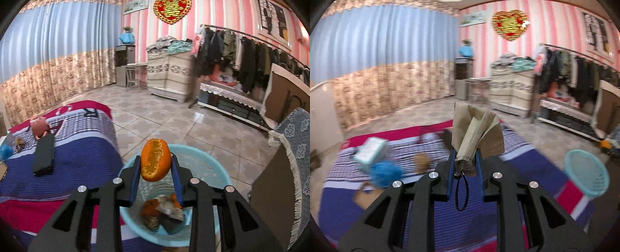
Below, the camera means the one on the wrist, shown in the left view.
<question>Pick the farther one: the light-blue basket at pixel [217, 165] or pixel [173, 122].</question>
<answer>pixel [173, 122]</answer>
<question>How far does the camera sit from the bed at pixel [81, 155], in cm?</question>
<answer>25.5 centimetres</answer>
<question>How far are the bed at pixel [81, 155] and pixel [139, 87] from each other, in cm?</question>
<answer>244.0 centimetres</answer>
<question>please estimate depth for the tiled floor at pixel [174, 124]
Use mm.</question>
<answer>1357 millimetres</answer>
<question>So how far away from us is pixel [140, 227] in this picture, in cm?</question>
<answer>15.1 centimetres</answer>
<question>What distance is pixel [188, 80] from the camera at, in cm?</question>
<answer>172.3 centimetres</answer>
